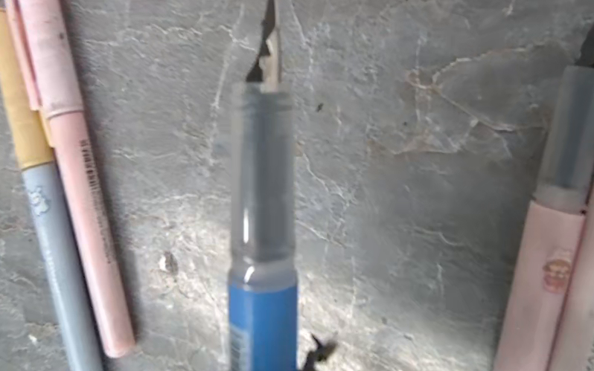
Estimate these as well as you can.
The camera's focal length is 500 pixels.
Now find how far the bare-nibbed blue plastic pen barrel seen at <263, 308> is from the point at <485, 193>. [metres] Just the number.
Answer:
0.078
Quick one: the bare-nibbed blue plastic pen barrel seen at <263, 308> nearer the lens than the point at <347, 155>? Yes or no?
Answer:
Yes
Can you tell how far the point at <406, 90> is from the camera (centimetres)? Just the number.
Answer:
14.2
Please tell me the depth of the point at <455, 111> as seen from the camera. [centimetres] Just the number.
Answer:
13.9
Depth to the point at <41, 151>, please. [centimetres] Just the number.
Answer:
17.4
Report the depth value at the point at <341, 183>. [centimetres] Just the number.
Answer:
15.1
